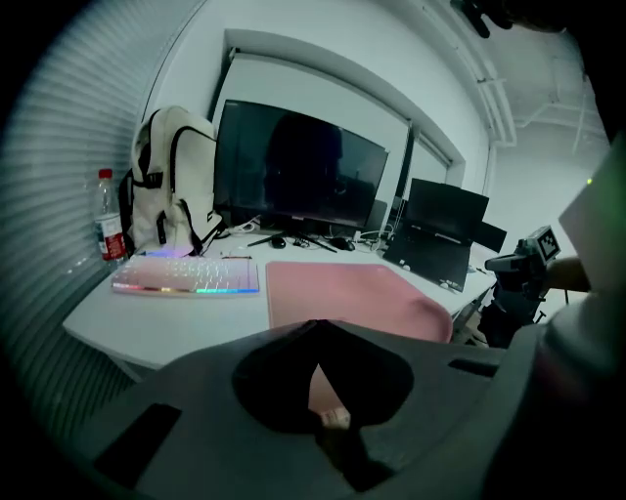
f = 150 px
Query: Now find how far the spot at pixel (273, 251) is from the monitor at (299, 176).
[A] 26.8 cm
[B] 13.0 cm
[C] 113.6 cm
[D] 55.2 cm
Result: [A] 26.8 cm
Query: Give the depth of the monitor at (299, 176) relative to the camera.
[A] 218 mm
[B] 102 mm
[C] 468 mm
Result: [C] 468 mm
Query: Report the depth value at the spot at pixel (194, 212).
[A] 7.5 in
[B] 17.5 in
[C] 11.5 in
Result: [C] 11.5 in
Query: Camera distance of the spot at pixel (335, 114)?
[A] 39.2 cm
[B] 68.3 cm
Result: [B] 68.3 cm
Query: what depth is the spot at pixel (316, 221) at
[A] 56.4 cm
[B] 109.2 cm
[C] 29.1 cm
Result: [A] 56.4 cm
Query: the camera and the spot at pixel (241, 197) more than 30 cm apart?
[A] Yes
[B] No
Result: [A] Yes
